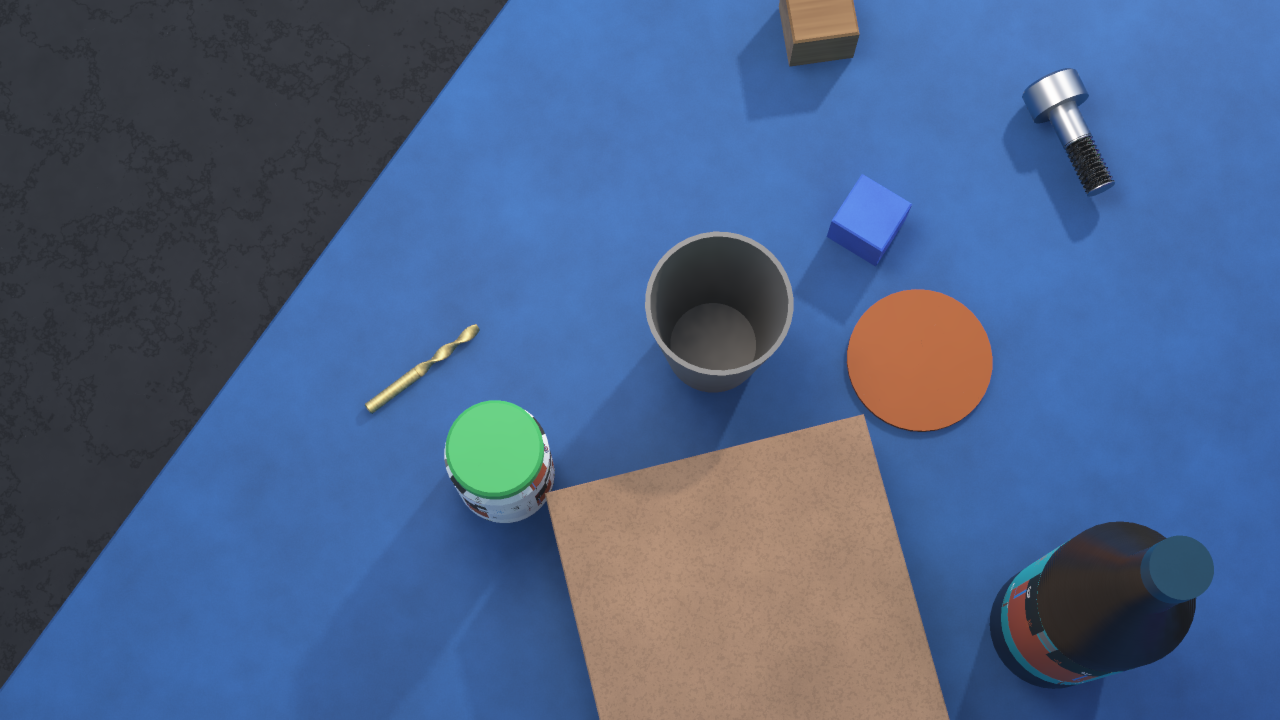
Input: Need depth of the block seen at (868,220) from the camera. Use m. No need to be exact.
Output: The camera is 1.23 m from the block seen at (868,220).
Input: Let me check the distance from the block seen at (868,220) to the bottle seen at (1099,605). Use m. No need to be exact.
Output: I'd say 0.33 m.
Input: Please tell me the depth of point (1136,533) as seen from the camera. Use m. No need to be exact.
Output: Looks like 1.02 m.
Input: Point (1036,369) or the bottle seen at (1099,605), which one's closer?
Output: It looks like the bottle seen at (1099,605) is nearer.
